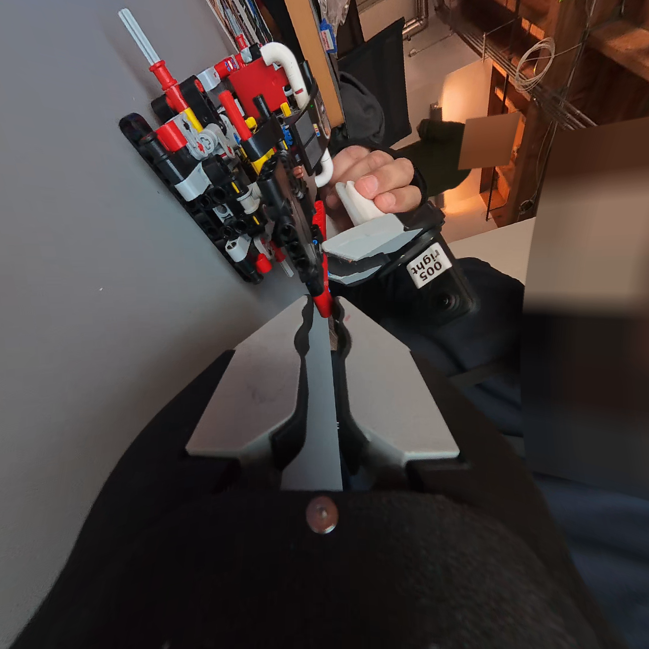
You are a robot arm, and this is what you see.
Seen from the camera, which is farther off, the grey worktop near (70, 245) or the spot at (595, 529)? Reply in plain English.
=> For the grey worktop near (70, 245) versus the spot at (595, 529), the deeper object is the spot at (595, 529).
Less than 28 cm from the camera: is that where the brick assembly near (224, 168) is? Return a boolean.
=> True
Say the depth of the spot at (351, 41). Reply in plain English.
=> The distance between the lens and the spot at (351, 41) is 240.0 cm.
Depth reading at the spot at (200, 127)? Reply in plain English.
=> The spot at (200, 127) lies at roughly 11.9 cm from the camera.
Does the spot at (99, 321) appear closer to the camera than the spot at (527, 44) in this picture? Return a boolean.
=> True
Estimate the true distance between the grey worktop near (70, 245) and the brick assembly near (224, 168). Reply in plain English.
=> As the crow flies, the grey worktop near (70, 245) to the brick assembly near (224, 168) is 6.7 cm.
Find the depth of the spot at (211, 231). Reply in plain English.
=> The estimated depth of the spot at (211, 231) from the camera is 14.1 cm.
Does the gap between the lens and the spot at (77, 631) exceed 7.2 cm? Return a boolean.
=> False
